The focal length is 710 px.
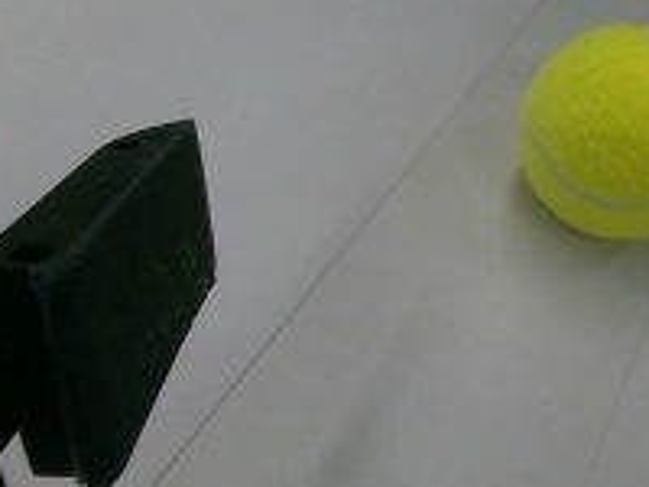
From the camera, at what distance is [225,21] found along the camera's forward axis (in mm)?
270

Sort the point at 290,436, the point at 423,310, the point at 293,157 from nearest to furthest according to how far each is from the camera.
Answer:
1. the point at 290,436
2. the point at 423,310
3. the point at 293,157

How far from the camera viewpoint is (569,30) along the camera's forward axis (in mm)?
291

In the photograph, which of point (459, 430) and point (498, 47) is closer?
point (459, 430)

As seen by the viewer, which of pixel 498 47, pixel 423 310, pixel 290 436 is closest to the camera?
pixel 290 436

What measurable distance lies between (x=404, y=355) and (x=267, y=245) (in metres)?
0.052

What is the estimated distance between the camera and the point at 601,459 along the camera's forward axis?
0.603ft

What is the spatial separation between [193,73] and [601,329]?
0.162m

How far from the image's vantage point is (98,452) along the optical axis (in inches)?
3.25

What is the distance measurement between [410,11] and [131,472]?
0.202m

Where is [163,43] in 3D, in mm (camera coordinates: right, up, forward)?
(-55, 71, 260)

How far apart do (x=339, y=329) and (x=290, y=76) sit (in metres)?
0.102

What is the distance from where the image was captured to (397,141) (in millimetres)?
243

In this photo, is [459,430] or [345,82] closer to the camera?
[459,430]

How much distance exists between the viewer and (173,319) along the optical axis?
0.096m

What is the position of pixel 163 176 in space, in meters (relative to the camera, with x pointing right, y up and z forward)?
(-0.020, 0.008, 0.094)

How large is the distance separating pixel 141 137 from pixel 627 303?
6.67 inches

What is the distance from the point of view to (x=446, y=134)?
24.8 cm

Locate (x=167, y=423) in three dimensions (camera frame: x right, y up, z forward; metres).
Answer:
(-0.038, -0.044, 0.183)

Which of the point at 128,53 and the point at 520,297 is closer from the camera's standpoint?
the point at 520,297

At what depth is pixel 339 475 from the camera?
7.00 inches

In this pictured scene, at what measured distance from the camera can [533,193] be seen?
23.6 cm

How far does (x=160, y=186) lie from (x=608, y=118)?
0.134 m
